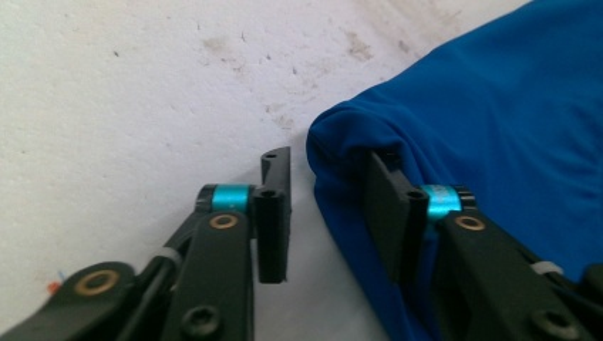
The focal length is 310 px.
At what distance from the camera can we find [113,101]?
11.5 cm

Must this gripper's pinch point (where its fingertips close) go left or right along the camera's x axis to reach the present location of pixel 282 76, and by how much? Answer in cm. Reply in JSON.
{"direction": "left", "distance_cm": 1.9}

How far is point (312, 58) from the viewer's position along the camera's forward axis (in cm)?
15.4

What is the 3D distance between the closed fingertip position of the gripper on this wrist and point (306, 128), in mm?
30

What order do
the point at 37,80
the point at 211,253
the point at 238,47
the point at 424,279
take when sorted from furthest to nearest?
the point at 238,47 > the point at 37,80 > the point at 424,279 > the point at 211,253

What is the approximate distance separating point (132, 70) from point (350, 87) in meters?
0.096

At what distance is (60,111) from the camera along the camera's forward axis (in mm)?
108

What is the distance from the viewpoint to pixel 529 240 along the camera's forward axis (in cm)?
12.4

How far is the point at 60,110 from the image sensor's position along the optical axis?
0.357 feet

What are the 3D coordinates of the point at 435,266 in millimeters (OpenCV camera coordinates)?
(33, 24, 75)

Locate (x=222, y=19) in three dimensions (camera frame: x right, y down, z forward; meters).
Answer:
(-0.039, -0.075, 0.152)

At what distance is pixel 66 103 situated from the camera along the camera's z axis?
0.111 meters

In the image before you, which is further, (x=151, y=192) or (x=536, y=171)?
(x=536, y=171)

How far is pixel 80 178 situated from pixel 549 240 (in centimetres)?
17.9

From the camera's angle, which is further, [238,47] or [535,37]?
[535,37]

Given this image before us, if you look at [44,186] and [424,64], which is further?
[424,64]

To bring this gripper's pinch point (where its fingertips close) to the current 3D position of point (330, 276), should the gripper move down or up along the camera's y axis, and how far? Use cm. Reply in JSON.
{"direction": "down", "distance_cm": 3.4}

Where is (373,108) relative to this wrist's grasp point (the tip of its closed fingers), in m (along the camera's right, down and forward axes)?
(0.017, -0.025, 0.006)

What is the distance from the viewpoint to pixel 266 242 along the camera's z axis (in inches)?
3.00

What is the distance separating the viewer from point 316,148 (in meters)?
0.109

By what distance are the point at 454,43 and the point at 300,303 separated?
16.7 centimetres

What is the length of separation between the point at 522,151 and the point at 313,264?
0.123m

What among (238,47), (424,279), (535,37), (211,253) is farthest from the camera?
(535,37)

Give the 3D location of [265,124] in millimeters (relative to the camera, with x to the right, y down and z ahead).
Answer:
(-15, -19, 128)

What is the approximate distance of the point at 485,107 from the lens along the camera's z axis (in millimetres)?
155

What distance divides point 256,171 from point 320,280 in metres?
0.046

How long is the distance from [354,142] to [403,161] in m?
0.017
